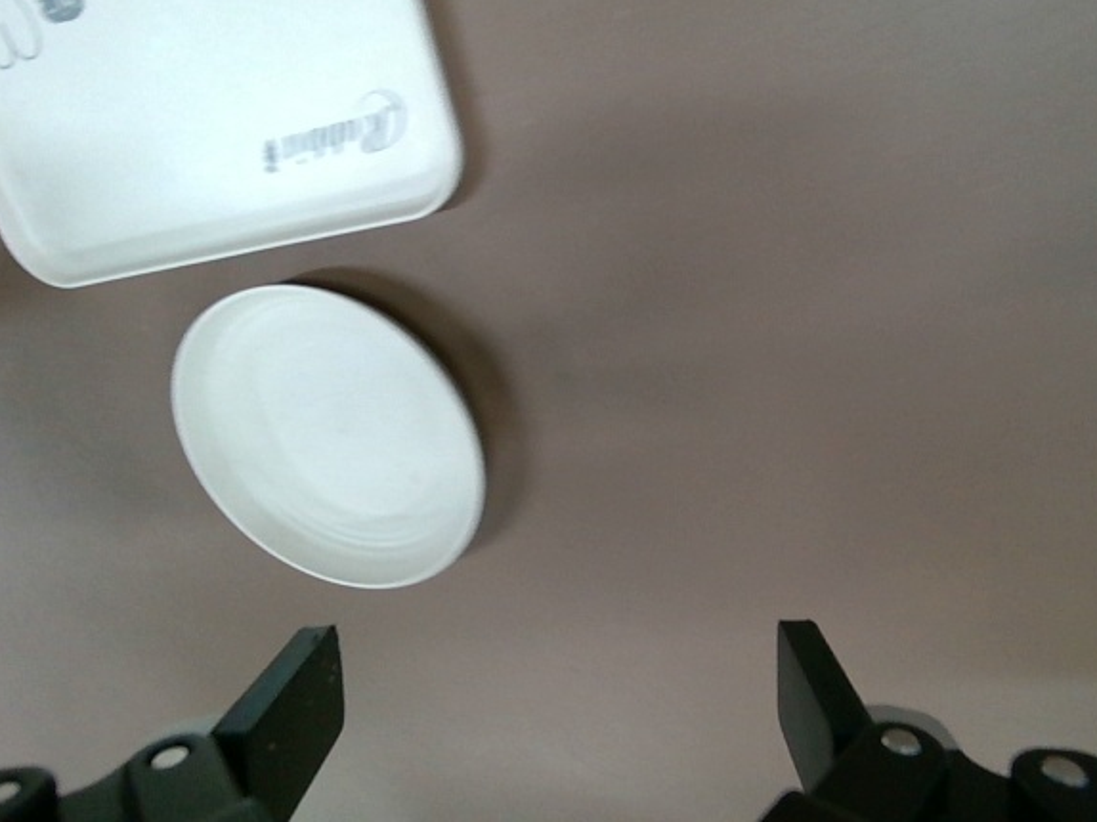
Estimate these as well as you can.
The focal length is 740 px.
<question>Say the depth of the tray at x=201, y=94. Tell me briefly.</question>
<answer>Around 379mm.</answer>
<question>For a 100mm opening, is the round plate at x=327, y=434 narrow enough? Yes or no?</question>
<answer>No.</answer>
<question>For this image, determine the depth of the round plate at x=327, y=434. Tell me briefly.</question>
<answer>Looks like 450mm.</answer>
